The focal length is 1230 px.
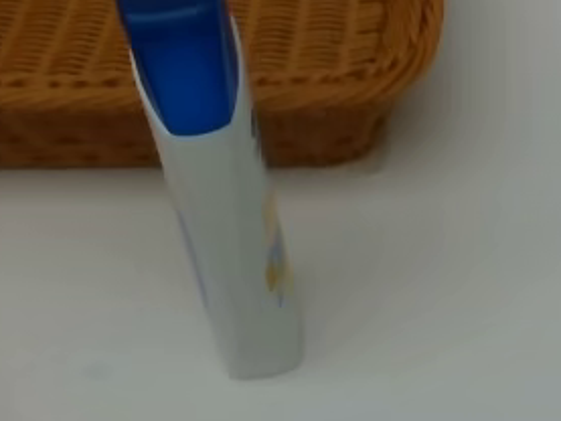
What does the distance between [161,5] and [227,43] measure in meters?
0.024

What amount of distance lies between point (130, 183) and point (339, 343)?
0.443 ft

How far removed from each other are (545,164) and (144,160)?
17.6cm

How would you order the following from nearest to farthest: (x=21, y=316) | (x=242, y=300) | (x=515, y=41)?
(x=242, y=300)
(x=21, y=316)
(x=515, y=41)

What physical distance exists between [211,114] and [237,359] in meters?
0.118

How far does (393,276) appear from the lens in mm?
497

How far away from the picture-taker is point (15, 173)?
1.868 ft

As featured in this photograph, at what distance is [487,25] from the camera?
606 millimetres

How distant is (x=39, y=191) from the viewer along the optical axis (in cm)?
56.0

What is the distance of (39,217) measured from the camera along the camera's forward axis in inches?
21.56

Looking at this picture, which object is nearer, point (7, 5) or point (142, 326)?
point (142, 326)

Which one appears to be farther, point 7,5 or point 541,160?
point 7,5

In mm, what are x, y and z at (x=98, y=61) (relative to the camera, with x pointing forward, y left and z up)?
(622, 88, 72)

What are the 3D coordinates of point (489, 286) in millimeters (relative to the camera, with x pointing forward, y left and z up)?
(487, -83, -30)

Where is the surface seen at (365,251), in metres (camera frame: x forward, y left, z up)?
(0.509, -0.035, -0.017)

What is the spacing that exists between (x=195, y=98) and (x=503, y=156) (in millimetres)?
207

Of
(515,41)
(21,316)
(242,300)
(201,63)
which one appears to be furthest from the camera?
(515,41)

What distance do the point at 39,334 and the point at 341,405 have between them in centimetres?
12.8

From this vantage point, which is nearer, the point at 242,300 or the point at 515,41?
the point at 242,300

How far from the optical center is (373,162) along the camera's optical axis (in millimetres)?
545

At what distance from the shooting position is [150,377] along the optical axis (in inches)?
18.77

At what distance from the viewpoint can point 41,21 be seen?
0.652 meters

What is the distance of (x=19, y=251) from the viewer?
1.752 ft
